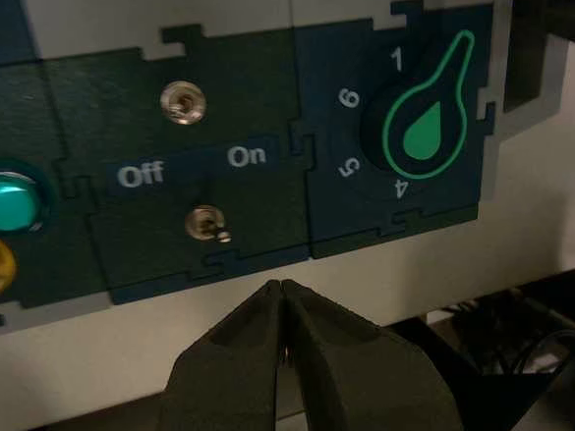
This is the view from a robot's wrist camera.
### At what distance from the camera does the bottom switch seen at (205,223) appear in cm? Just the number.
19.5

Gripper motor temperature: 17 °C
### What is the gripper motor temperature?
The gripper motor temperature is 17 °C.

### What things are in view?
A panel with two toggle switches, a rotary knob, a teal button, part of a yellow round object, some cables and the dark gripper fingers.

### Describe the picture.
A dark two-fingered gripper is in front of a tilted control panel made of dark green and blue pieces, with switches, a teal button and a numbered dial.

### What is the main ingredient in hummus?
Chickpeas

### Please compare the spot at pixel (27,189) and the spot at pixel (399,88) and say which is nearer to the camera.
spot at pixel (27,189)

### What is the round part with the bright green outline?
A rotary knob

